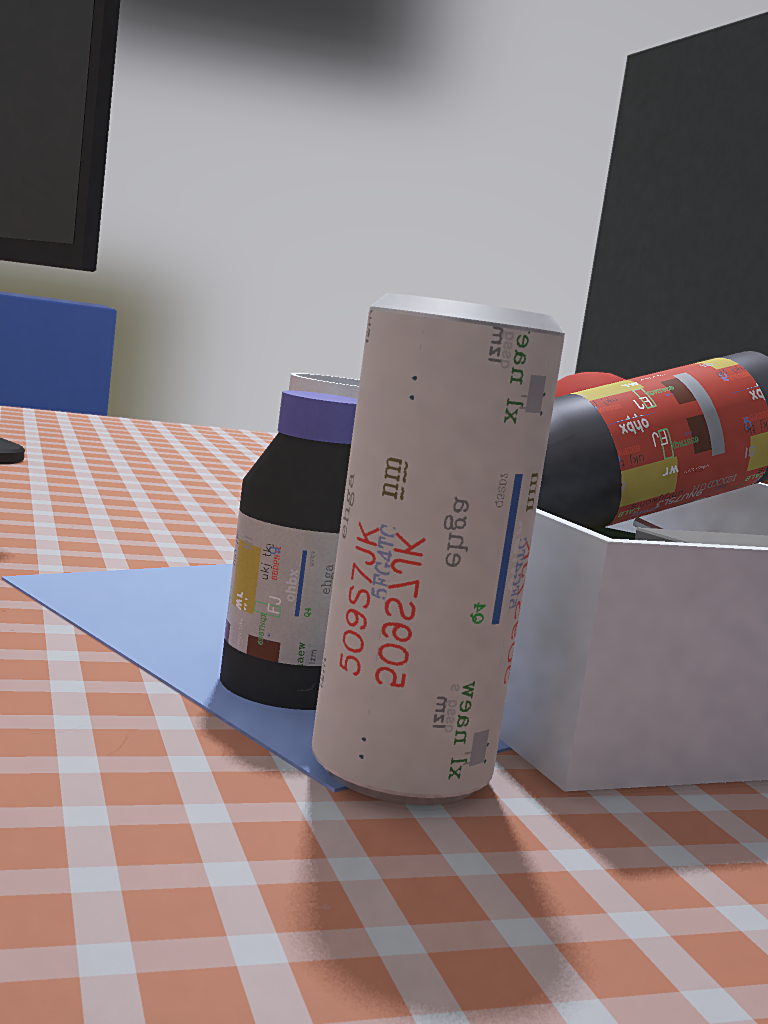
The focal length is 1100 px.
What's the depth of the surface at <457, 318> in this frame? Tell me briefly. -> About 27.0 centimetres.
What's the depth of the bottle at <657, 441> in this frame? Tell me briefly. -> About 43.4 centimetres.
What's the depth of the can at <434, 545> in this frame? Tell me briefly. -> About 28.0 centimetres.
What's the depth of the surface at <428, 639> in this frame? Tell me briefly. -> About 28.4 centimetres.
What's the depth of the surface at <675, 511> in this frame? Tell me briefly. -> About 58.2 centimetres.
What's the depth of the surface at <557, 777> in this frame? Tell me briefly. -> About 32.3 centimetres.
